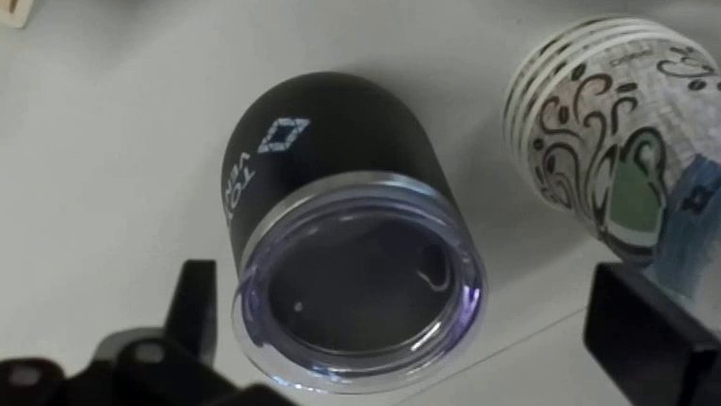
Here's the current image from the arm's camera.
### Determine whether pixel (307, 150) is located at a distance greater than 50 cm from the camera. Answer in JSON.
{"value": false}

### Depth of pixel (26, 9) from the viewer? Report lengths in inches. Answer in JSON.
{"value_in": 8.3}

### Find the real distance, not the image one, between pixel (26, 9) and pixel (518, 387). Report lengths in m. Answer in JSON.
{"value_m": 0.355}

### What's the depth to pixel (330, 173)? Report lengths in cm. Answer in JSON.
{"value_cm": 21.8}

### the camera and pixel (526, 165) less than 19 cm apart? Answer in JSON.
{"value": false}

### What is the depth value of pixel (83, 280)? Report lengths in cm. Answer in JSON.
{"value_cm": 34.0}

